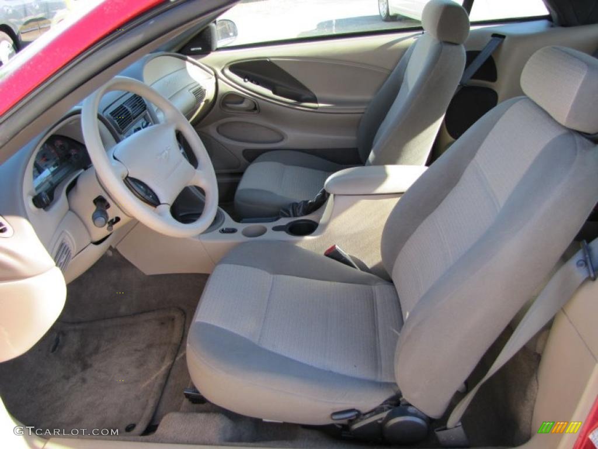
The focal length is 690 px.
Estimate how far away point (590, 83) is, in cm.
114.1
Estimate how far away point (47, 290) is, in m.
1.29
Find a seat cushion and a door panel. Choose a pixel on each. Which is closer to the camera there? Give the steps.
Seat cushion: at (293, 335), depth: about 145.6 cm
Door panel: at (296, 116), depth: about 247.0 cm
Comparison: 145.6 < 247.0
Closer to the camera: seat cushion
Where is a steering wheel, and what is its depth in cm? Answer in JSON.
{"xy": [150, 164], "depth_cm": 149.0}
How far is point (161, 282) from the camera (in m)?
1.93
